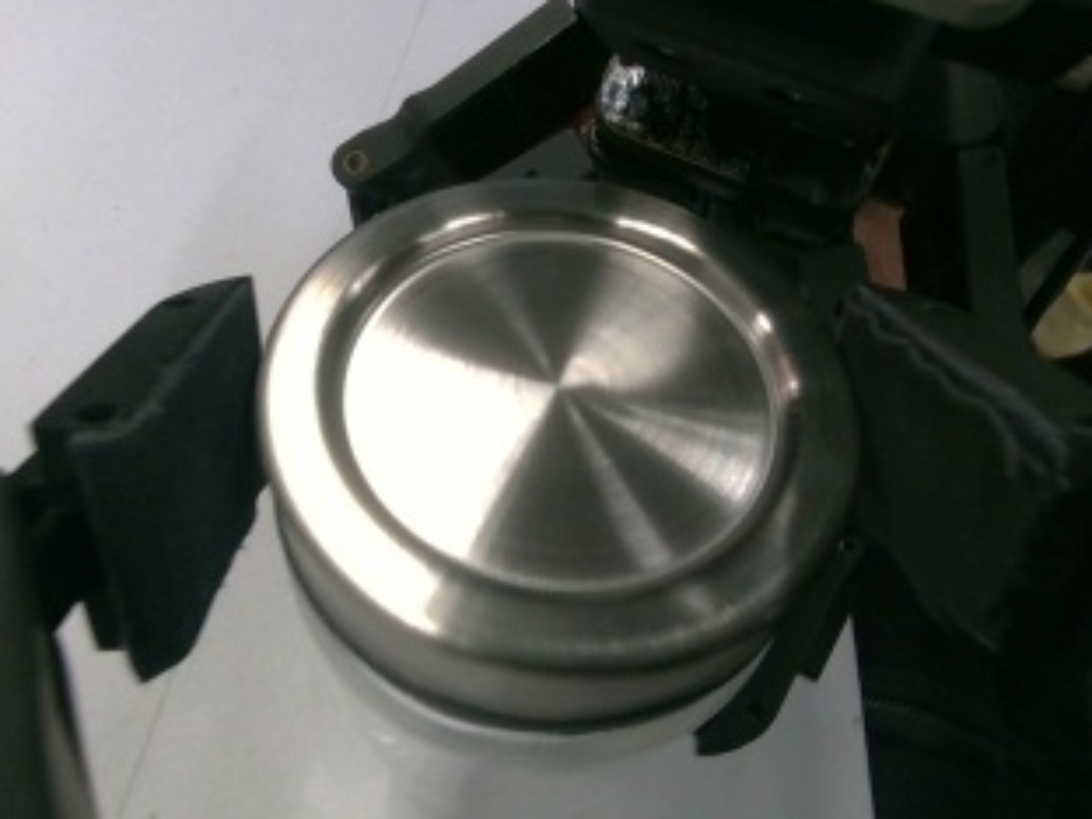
Operator: Give your best guess for how wide the brushed metal lid at pixel (554, 400) is. [m] Answer in JSON.
Robot: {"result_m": 0.066}
Operator: What's the range from the camera to the brushed metal lid at pixel (554, 400) (m)? Answer in JSON.
Robot: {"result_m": 0.096}
